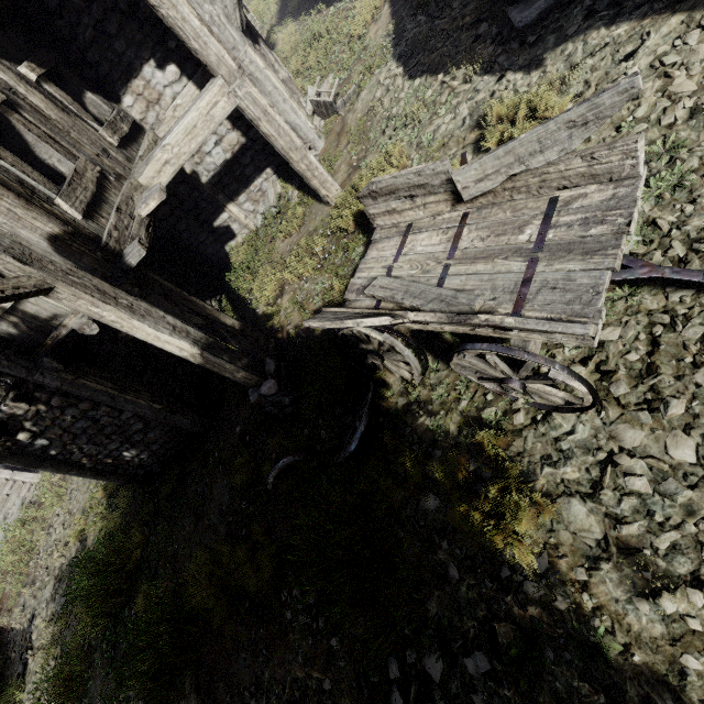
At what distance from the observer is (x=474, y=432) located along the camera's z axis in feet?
12.4

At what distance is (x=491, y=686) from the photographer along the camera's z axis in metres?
3.00

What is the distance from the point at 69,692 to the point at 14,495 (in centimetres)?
1065

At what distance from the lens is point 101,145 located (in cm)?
588

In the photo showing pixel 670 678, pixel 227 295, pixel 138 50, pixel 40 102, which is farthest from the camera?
pixel 227 295

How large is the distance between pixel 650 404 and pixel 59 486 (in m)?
16.9

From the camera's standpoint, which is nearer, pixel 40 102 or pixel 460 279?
pixel 460 279

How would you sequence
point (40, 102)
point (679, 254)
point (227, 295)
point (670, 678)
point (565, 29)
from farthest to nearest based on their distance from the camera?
point (227, 295)
point (40, 102)
point (565, 29)
point (679, 254)
point (670, 678)

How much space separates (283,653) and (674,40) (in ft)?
27.5

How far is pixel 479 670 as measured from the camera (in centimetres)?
306

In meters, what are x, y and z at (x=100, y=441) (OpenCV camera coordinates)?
(-5.04, 1.80, 7.06)

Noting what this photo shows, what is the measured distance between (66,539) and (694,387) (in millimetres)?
14890

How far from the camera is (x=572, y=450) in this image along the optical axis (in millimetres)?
3205

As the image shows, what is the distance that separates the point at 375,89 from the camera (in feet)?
25.1

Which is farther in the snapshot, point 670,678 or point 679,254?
point 679,254

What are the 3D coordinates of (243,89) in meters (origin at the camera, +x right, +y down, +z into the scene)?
(-1.71, -4.15, 5.57)

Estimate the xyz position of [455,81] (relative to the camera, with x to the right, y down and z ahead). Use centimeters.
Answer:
(175, -453, 591)

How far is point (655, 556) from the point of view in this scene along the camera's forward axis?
266cm

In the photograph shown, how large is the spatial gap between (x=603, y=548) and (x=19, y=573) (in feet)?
54.0

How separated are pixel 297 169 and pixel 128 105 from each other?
386 centimetres

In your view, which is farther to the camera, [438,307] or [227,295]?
[227,295]

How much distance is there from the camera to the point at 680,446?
2750 mm

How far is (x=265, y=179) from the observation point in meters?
8.79
